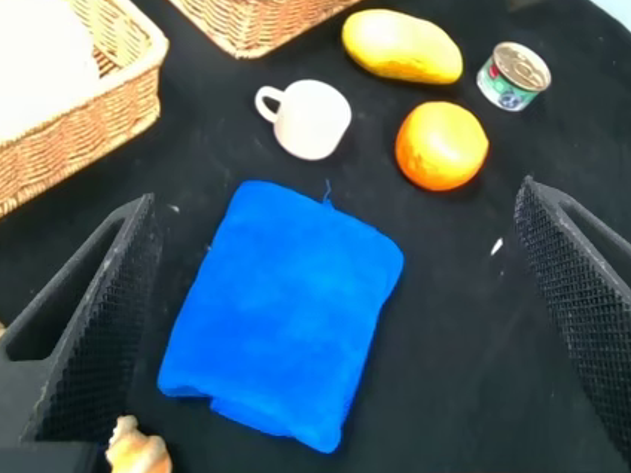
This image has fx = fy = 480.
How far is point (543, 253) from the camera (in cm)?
10.8
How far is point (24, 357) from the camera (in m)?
0.077
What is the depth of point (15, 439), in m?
0.062
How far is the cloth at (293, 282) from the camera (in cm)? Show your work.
Physical size ≈ 15.2 cm
Edges: (241, 425), (323, 201)
Size in the image = √((323 - 241)² + (425 - 201)²) = 239 px
Depth = focal length × physical size / size in the image = 480 × 15.2 / 239 = 30.5 cm
